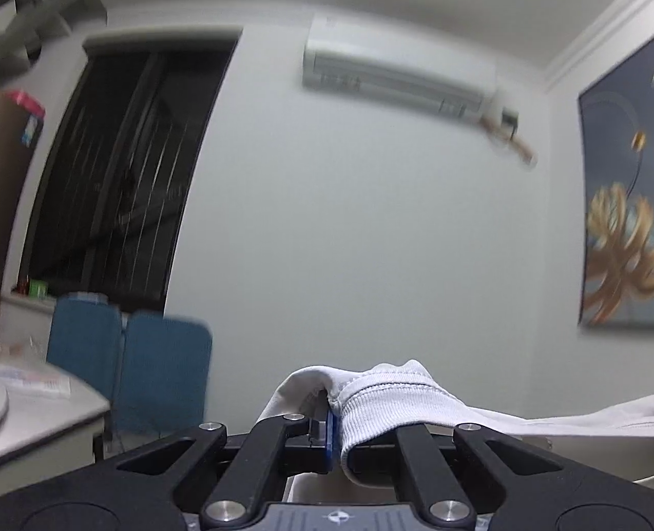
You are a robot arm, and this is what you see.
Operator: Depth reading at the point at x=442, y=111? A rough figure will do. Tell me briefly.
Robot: 1.6m from the camera.
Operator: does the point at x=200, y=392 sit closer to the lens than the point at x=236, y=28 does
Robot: yep
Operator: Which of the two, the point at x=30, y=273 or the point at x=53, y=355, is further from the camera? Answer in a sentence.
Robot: It would be the point at x=30, y=273.
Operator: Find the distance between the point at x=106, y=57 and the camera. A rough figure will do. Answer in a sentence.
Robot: It's roughly 1.6m from the lens.
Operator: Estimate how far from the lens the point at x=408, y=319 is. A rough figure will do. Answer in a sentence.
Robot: The point at x=408, y=319 sits about 1.5m away.
